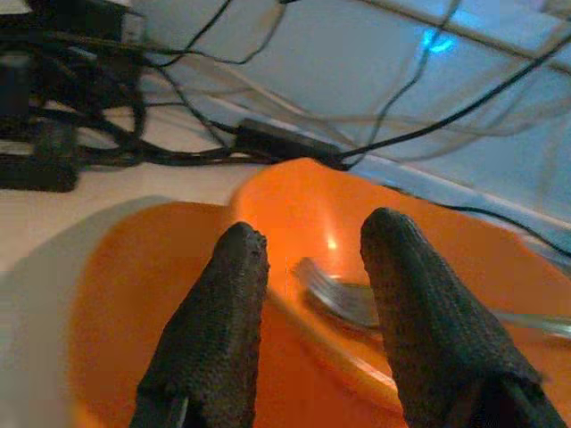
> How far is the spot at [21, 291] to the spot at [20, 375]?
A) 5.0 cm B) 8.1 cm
A
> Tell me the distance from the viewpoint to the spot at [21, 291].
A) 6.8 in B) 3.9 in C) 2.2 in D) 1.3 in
A
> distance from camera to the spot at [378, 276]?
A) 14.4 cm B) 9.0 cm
B
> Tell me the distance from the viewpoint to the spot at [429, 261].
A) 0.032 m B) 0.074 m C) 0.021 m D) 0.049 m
B
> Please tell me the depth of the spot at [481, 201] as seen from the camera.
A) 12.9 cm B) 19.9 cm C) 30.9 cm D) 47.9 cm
D
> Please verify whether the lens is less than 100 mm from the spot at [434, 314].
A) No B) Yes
B
